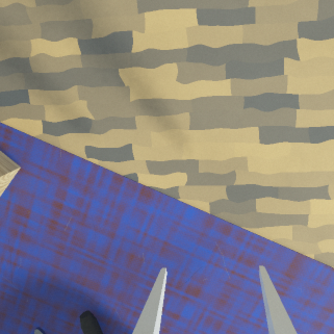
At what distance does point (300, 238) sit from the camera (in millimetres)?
177

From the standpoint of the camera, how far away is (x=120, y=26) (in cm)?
16.3

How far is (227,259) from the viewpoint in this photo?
0.630 feet

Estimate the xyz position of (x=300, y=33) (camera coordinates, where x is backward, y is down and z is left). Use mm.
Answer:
(-143, -65, -65)

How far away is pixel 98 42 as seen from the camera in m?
0.169

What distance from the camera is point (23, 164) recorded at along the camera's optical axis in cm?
20.3

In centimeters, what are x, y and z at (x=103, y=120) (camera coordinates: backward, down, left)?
(-18.2, -2.7, 3.4)

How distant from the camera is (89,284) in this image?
0.727 ft

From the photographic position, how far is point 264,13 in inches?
5.67

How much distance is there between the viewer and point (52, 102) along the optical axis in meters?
0.186

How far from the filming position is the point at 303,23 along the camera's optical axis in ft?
0.463
